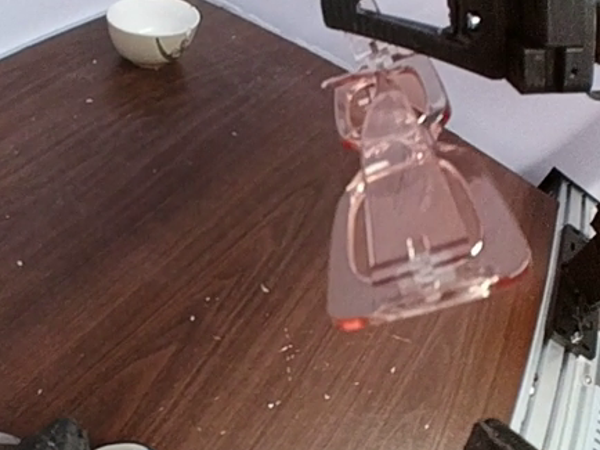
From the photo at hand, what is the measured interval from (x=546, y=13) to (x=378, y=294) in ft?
0.40

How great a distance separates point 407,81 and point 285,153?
32.9cm

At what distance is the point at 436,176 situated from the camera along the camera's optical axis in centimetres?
10.0

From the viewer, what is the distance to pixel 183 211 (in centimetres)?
41.5

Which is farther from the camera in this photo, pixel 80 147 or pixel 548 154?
pixel 548 154

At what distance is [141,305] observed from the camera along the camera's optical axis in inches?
13.59

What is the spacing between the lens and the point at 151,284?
35.9 centimetres

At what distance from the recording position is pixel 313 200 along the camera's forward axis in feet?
1.54

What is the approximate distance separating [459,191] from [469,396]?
334 mm

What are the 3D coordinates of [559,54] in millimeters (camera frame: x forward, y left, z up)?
(144, -95, 61)

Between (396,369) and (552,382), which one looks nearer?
(396,369)

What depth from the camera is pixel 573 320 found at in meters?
0.44

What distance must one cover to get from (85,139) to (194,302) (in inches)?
8.61

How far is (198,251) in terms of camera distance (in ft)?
1.29

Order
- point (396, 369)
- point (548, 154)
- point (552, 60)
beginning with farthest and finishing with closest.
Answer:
point (548, 154) > point (396, 369) > point (552, 60)

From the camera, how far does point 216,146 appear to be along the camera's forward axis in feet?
1.58

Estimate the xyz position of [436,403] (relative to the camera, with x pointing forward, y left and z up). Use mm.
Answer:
(357, -114, -147)

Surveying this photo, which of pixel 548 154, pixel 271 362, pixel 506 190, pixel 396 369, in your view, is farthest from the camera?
pixel 548 154

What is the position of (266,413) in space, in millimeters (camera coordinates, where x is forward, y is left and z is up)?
(318, 23, -136)

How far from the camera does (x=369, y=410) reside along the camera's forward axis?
340 mm

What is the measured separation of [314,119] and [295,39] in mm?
255

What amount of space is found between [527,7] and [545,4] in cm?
1.4
